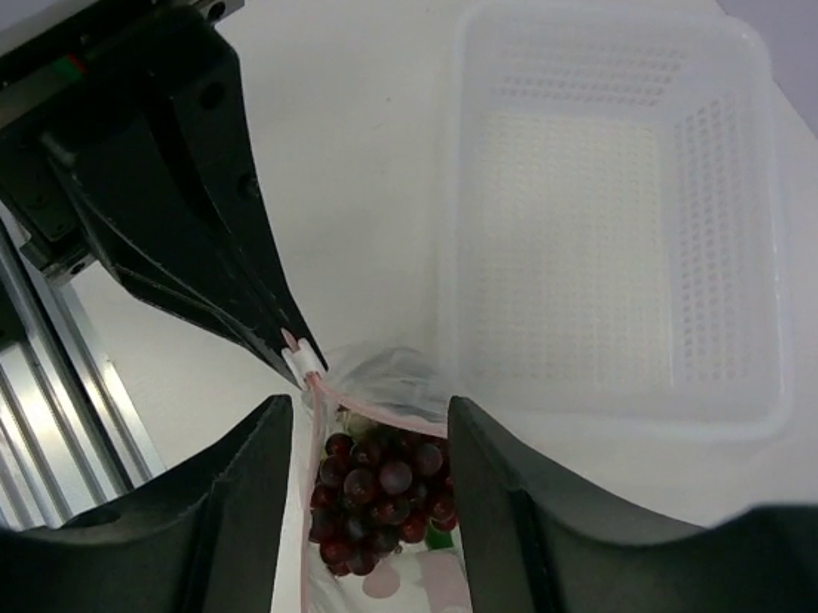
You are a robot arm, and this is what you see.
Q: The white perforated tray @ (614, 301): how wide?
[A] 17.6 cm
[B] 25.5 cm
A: B
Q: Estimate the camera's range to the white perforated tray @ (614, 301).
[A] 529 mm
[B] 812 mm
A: A
